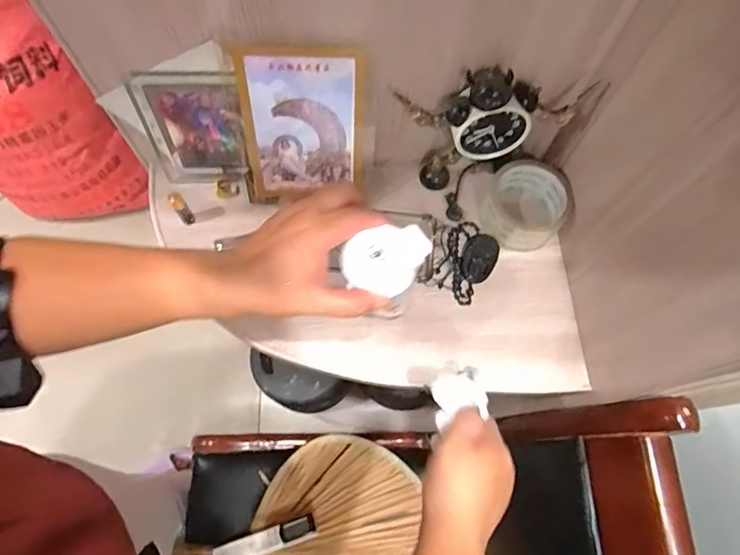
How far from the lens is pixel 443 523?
0.32 m

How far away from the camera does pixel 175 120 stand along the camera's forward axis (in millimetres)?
468

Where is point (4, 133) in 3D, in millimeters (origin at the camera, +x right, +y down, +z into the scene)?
(-853, -336, 1081)

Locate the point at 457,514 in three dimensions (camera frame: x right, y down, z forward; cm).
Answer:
(5.9, 16.2, 31.7)

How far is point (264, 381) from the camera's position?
0.95m

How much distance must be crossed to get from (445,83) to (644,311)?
27.6cm

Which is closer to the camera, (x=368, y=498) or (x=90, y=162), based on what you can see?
(x=368, y=498)

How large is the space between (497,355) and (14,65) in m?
1.19

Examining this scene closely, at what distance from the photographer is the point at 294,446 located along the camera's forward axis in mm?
772

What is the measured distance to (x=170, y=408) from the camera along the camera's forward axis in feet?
4.07

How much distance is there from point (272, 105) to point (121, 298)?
0.754 ft

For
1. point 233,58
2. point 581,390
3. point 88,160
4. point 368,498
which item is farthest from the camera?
point 88,160

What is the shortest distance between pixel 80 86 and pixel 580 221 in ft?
3.90

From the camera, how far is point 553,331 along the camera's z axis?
1.603 feet

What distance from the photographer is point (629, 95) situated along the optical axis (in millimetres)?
389

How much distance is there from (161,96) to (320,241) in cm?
25.0

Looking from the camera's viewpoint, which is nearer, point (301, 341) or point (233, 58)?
point (233, 58)

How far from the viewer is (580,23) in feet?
1.28

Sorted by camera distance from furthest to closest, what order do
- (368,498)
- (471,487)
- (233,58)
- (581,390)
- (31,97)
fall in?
(31,97)
(368,498)
(581,390)
(233,58)
(471,487)

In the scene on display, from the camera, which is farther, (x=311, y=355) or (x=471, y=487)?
(x=311, y=355)

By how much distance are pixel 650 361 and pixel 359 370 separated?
254 mm

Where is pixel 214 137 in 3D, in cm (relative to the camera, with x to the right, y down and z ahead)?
(-16.3, -14.7, 48.7)

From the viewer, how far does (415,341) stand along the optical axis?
1.584 feet
